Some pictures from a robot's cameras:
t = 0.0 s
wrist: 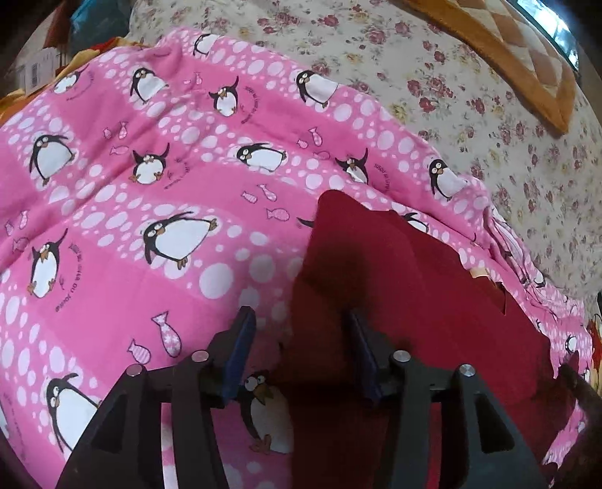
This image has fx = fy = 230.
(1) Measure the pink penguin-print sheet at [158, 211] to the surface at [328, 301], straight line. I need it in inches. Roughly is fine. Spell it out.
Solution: five inches
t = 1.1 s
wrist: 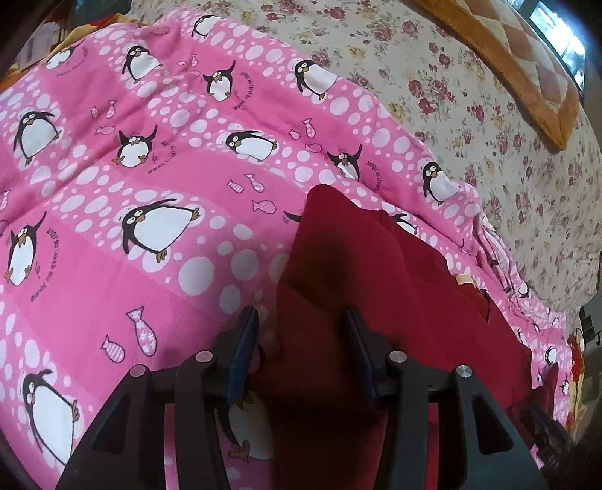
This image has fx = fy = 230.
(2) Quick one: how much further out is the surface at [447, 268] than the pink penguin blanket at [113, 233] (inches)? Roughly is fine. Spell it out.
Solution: four inches
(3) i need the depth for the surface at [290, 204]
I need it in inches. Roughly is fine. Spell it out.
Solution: seven inches
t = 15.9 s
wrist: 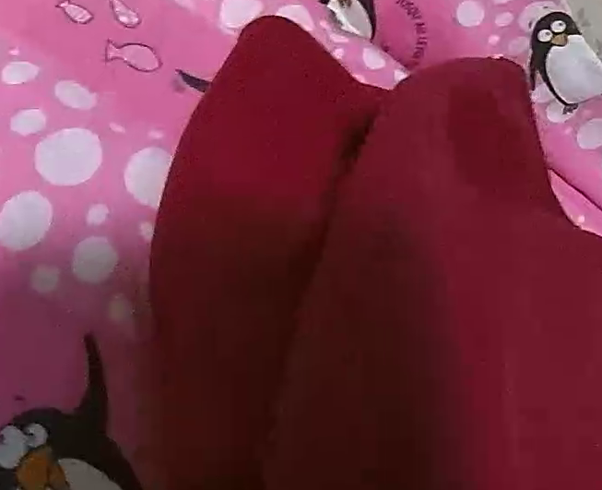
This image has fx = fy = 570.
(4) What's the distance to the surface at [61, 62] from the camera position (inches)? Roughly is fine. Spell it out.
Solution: six inches
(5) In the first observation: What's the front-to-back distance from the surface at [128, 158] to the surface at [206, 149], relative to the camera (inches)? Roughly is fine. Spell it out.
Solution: two inches
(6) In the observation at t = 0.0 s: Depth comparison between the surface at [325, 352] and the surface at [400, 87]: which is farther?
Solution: the surface at [400, 87]
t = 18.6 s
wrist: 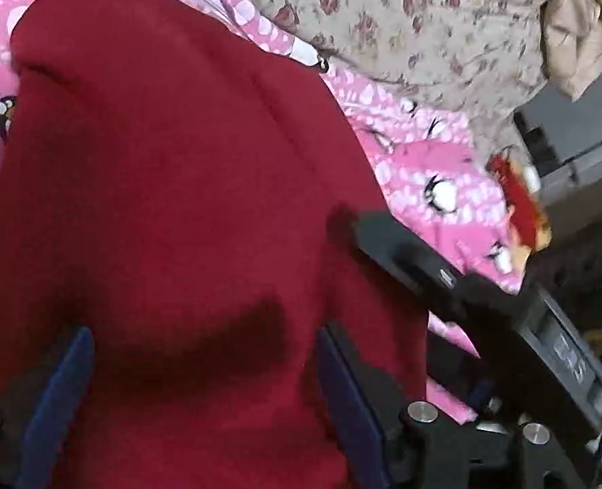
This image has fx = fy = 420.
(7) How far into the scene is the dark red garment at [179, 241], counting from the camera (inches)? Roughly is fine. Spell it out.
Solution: five inches
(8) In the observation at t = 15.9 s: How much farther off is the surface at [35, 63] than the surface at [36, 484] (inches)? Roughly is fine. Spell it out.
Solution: two inches
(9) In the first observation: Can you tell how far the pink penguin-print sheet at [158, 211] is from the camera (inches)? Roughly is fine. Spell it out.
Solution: six inches
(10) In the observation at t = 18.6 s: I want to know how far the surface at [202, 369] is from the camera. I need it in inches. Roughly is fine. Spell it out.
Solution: five inches
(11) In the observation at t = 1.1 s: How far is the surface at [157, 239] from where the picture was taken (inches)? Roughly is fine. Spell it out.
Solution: five inches
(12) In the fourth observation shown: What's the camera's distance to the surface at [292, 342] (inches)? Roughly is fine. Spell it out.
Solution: five inches
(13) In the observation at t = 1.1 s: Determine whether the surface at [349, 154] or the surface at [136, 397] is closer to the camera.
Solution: the surface at [136, 397]
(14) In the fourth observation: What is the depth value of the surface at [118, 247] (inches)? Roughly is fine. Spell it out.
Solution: five inches
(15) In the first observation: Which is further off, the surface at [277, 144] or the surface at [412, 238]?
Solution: the surface at [277, 144]
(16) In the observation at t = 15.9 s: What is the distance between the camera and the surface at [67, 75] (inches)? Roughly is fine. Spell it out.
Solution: six inches
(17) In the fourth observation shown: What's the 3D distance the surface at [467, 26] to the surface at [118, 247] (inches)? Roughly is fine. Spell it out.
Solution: twenty-three inches
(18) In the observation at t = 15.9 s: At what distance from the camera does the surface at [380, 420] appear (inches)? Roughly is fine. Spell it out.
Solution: three inches
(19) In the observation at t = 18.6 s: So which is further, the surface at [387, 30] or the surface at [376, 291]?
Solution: the surface at [387, 30]
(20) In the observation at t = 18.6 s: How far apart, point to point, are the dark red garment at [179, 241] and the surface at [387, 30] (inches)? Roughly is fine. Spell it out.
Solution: fifteen inches
